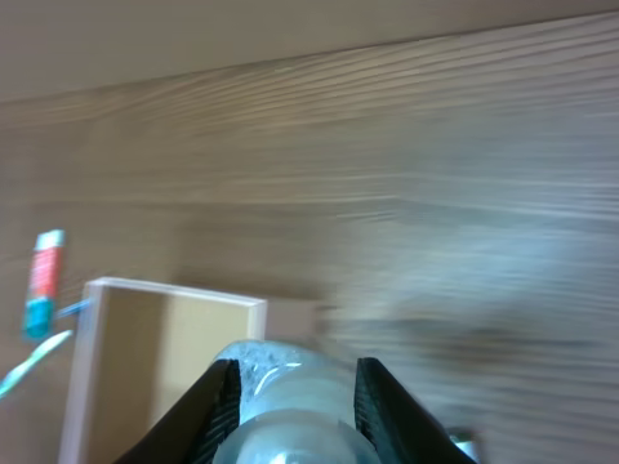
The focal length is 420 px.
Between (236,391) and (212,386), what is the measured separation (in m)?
0.015

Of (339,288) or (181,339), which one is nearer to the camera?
(339,288)

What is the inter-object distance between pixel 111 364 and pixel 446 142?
1.259 feet

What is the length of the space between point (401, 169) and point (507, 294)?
0.139m

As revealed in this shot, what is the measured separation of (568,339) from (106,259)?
512 millimetres

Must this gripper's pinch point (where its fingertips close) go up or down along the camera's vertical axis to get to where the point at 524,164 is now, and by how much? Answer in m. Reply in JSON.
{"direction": "up", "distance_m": 0.089}

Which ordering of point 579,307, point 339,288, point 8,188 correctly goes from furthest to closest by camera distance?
point 8,188 > point 339,288 > point 579,307

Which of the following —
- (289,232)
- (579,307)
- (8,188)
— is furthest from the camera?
(8,188)

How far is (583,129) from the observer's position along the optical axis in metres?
0.331

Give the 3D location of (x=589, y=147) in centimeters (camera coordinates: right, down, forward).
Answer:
(21.5, -6.5, 32.7)

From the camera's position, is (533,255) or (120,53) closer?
(533,255)

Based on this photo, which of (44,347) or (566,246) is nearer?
(566,246)

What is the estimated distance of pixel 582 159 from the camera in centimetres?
32.9

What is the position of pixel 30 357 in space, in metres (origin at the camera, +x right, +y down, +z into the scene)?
(-0.397, 0.179, 0.574)

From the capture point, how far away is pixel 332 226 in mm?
409

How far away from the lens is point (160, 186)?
1.695 ft

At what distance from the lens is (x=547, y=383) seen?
0.316 meters

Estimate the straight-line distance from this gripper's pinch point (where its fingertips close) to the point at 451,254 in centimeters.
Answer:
29.1

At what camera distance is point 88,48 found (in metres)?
0.478

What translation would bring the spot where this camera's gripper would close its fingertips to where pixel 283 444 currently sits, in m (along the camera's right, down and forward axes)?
(-0.001, 0.004, -0.019)

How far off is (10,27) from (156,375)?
0.422 m

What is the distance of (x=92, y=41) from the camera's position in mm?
463

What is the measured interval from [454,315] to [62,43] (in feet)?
1.680

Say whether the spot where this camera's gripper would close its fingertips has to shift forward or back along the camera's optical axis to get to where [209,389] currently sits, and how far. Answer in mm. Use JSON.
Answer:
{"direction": "back", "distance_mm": 19}

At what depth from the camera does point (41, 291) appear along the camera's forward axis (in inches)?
22.11

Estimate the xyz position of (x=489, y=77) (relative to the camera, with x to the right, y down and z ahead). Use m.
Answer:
(0.155, -0.133, 0.366)

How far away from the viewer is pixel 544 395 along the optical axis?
31.5 centimetres
